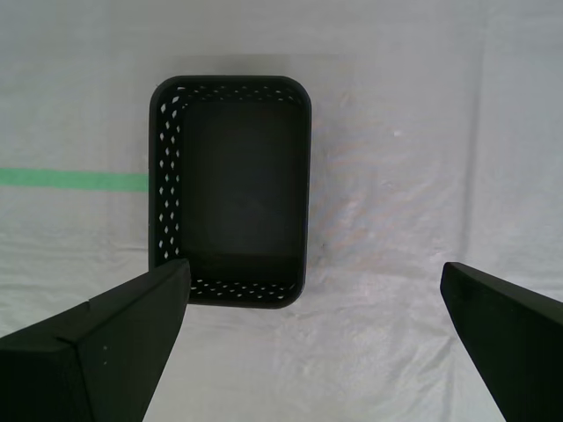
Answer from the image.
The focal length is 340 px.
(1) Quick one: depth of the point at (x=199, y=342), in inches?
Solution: The point at (x=199, y=342) sits about 14.1 inches away.
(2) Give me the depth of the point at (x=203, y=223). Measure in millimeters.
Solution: 348 millimeters or so.
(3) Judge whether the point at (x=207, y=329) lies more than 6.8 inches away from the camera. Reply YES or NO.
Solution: YES.
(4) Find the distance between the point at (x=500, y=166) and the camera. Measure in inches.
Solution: It's 12.5 inches away.
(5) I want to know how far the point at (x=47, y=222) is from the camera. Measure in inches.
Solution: 14.3 inches.
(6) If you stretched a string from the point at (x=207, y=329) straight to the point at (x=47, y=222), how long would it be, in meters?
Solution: About 0.207 meters, straight-line.
